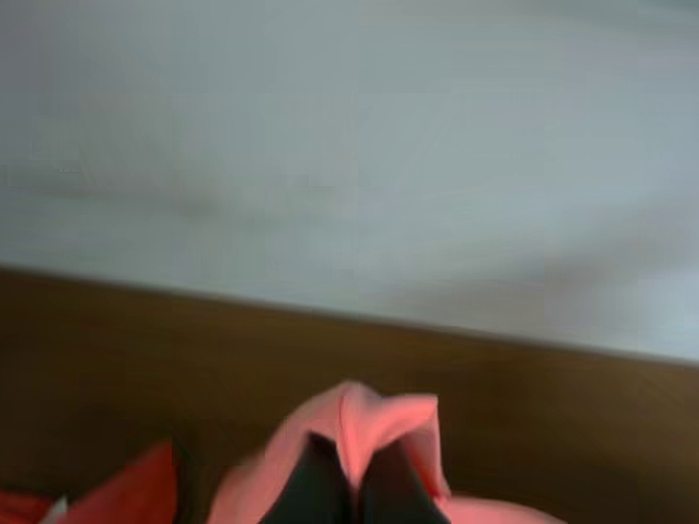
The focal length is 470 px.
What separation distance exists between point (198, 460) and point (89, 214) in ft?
0.90

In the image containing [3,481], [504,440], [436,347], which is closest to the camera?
[3,481]

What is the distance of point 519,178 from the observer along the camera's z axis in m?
0.44

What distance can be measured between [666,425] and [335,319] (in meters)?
0.40

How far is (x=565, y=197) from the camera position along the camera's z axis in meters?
0.45

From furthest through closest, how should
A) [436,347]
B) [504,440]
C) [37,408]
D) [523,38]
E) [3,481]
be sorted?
[436,347] → [504,440] → [37,408] → [3,481] → [523,38]

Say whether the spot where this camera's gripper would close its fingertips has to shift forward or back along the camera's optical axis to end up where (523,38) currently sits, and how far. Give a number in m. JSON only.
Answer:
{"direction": "forward", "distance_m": 0.260}

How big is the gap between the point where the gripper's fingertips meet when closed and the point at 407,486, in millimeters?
34

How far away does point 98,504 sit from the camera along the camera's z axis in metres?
0.35

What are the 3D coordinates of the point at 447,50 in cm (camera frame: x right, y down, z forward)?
(7.7, -16.5, 36.5)

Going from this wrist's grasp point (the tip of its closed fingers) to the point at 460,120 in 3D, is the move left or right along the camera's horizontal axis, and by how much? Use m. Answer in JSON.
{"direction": "right", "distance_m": 0.094}

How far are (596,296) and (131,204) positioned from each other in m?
0.52

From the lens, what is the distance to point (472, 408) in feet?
1.64

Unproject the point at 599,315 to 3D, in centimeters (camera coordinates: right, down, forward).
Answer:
(29.7, 6.3, 55.2)

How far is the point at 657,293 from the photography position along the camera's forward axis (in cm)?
52.5

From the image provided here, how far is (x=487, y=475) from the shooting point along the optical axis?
0.45 meters

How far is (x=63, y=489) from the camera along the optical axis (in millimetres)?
387

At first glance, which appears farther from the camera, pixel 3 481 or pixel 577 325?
pixel 577 325

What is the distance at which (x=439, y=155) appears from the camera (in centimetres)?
42.5

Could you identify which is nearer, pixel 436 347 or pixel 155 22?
pixel 155 22

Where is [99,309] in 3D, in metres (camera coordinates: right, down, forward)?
(-0.275, 0.052, 0.524)

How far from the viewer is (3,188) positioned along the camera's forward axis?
0.48 meters

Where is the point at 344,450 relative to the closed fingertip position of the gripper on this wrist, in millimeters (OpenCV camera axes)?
(-2, -5, -22)

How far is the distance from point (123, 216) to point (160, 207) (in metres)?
0.04

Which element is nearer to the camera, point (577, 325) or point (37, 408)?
point (37, 408)

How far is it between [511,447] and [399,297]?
197mm

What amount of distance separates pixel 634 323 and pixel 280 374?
0.42m
